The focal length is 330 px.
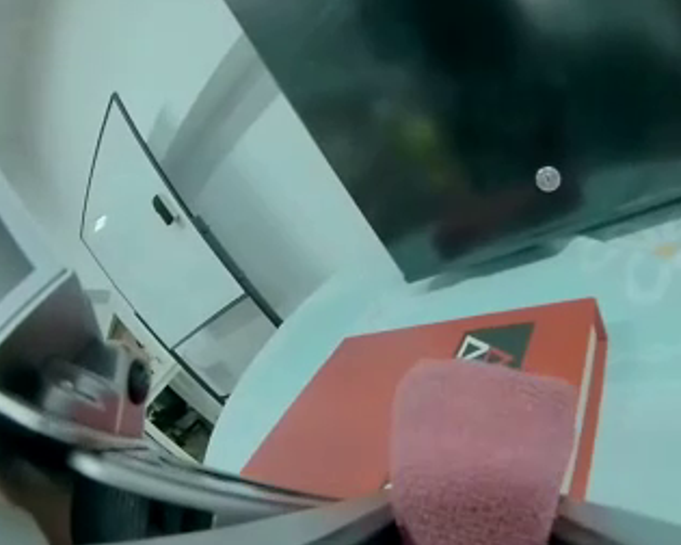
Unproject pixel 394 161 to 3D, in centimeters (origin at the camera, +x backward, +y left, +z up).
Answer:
(-31.3, -4.8, 10.8)

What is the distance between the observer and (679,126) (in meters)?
0.149

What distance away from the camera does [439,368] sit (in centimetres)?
7.3

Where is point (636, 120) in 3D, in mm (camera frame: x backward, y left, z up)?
(-169, -205, 128)

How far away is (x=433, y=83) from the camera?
0.831 ft

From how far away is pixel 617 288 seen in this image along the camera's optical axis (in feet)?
0.548

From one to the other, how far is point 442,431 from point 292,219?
1277mm

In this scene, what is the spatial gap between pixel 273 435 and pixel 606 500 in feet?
0.831

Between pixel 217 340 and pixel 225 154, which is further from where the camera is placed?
pixel 217 340

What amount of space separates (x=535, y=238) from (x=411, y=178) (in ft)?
0.430

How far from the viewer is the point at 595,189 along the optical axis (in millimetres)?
209

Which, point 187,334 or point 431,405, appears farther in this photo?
point 187,334

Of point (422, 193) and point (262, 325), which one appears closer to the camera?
point (422, 193)

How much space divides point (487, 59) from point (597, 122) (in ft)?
0.323

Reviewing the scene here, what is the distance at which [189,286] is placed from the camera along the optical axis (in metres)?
1.404

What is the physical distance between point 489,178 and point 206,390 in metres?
2.212

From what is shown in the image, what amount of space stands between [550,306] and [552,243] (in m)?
0.151

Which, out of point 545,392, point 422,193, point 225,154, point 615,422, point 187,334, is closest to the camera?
point 545,392

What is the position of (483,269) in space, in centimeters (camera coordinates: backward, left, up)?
(-34.2, -15.7, 0.7)

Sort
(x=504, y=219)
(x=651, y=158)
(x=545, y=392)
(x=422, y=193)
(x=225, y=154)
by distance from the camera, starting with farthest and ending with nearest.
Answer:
1. (x=225, y=154)
2. (x=422, y=193)
3. (x=504, y=219)
4. (x=651, y=158)
5. (x=545, y=392)

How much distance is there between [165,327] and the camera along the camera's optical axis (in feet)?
5.968

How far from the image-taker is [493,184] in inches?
10.35

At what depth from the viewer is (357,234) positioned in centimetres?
116.3
